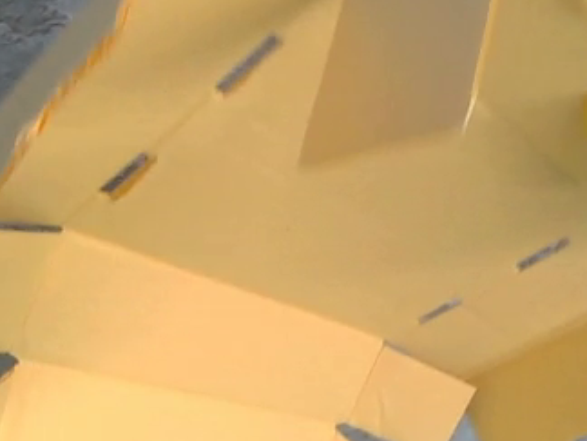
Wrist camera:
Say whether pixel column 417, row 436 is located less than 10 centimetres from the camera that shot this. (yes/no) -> no
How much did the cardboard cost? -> I can't tell its price.
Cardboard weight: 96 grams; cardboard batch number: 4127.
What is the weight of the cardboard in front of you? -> 96 grams.
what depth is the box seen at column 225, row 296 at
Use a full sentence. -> Along the camera's viewing axis, the box seen at column 225, row 296 is 23.3 centimetres out.
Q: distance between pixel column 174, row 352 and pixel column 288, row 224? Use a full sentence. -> The distance from pixel column 174, row 352 to pixel column 288, row 224 is 6.1 centimetres.
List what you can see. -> I see yellowish cardboard with flaps and slots, and a bit of grey surface.
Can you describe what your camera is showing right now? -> I see a close-up of an unfolded or open piece of yellowish cardboard, with fold lines, flaps and several narrow slots cut through it. A grey surface shows at the top left corner and seems to show through some of the gaps. The lower left part of the cardboard looks brighter than the rest.
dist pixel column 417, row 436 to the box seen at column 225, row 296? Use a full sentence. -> The vector from pixel column 417, row 436 to the box seen at column 225, row 296 has a length of 13.0 centimetres.
